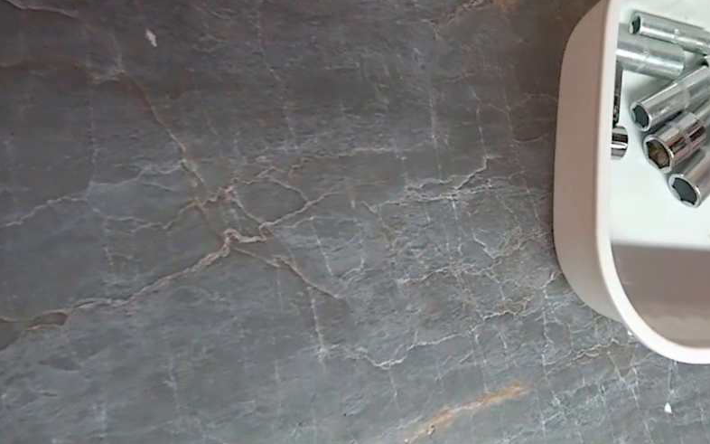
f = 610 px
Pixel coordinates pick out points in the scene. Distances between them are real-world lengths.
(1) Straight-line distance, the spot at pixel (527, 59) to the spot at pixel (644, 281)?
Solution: Roughly 0.116m.
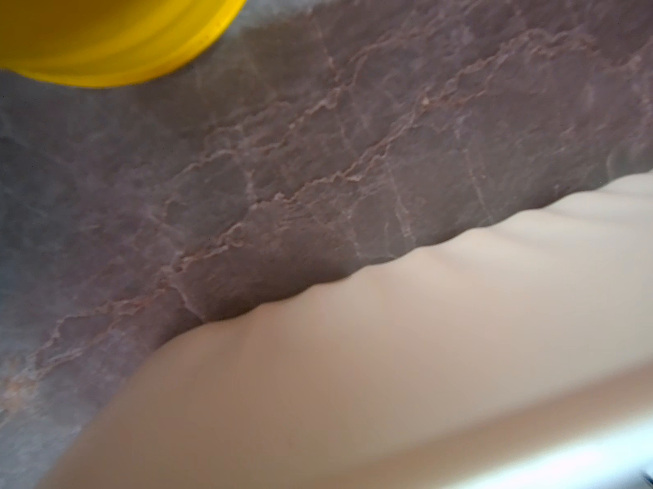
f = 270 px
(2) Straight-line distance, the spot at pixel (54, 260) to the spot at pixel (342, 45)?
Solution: Roughly 0.095m.
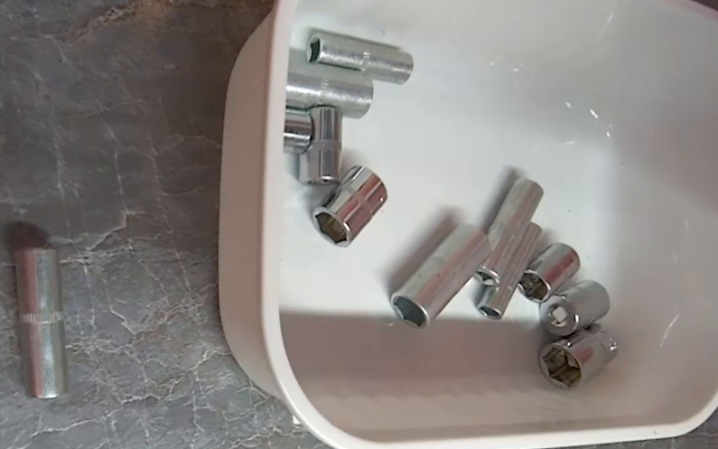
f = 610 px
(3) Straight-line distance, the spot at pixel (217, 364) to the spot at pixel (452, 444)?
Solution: Roughly 0.092m.
